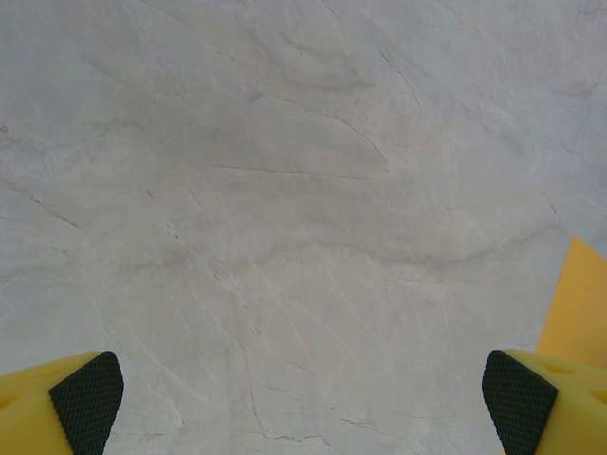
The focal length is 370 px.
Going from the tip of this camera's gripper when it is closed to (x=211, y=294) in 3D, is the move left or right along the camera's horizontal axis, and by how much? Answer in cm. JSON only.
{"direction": "left", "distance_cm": 5.0}

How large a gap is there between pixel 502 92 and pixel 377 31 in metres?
0.119

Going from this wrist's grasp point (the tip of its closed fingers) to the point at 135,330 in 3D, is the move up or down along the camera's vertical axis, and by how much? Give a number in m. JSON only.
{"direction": "down", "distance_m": 0.019}

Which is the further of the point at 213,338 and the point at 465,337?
the point at 465,337

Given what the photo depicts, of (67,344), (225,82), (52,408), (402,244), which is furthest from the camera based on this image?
(402,244)

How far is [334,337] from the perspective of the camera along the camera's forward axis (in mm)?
234

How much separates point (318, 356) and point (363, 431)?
0.189 ft

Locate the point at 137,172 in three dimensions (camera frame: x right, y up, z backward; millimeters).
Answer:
(-90, 31, -206)

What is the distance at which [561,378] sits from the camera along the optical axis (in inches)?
2.81

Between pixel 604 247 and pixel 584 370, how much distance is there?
324mm

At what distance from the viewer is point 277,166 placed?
23.3cm

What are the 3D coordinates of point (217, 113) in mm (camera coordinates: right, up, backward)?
(-48, 70, -224)

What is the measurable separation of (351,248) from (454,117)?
13.5 cm

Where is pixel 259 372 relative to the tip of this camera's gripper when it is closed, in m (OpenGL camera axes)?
(-0.023, -0.049, -0.124)

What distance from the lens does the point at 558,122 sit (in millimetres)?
317

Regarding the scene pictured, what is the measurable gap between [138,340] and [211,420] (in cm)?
6.0

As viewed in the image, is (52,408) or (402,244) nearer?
(52,408)

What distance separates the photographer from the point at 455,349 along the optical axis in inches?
10.33

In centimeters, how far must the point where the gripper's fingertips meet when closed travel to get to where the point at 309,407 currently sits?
15.1

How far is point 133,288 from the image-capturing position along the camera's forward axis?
200 millimetres

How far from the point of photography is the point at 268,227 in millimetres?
228

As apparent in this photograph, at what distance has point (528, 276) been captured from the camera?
291mm

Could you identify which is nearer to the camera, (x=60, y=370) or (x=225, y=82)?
(x=60, y=370)

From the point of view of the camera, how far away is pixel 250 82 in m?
0.232

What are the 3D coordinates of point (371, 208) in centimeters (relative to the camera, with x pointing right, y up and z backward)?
(4.9, 1.4, -25.2)

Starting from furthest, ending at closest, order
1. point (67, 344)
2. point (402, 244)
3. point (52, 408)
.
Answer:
point (402, 244) > point (67, 344) > point (52, 408)

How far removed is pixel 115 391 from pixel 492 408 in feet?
0.304
